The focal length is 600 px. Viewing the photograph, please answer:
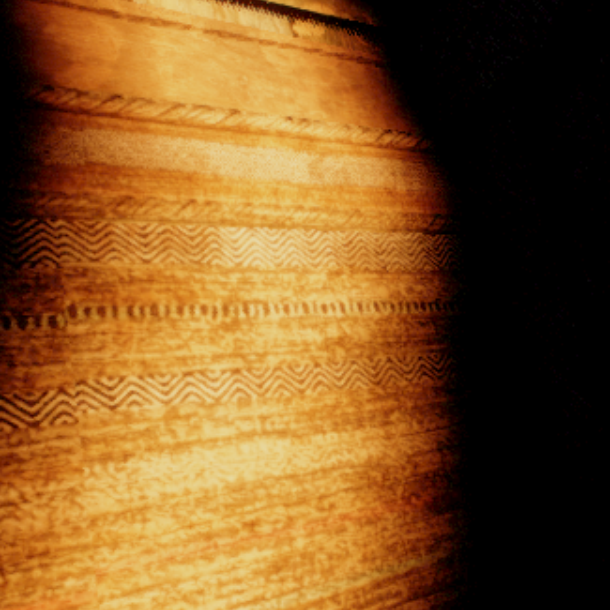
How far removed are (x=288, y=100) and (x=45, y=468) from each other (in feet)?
2.15

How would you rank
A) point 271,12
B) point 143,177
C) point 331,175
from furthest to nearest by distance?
point 271,12 → point 331,175 → point 143,177

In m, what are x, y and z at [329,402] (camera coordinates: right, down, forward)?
(0.04, 0.13, 0.80)

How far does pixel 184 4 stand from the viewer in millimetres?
976

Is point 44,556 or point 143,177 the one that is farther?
point 143,177

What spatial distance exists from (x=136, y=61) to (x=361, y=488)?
68 cm

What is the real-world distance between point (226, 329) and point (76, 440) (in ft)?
0.70

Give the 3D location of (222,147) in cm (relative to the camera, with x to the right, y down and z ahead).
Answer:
(-11, -22, 89)

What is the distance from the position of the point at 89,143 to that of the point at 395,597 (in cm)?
70

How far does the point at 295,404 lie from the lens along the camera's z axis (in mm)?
785

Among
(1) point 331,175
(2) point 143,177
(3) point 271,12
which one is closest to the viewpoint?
(2) point 143,177

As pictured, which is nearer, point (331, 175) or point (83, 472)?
point (83, 472)

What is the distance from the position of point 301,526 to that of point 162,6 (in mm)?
774

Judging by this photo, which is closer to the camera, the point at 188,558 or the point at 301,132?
the point at 188,558

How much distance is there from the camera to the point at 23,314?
0.71 m

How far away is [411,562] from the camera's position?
76 centimetres

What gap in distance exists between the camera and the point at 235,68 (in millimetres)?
988

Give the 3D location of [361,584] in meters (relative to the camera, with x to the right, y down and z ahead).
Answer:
(0.07, 0.35, 0.73)

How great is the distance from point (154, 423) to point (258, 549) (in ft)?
0.62

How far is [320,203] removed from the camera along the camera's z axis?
3.01 feet

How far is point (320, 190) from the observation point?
0.93m

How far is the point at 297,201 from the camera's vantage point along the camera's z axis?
2.96 ft

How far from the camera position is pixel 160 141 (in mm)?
859
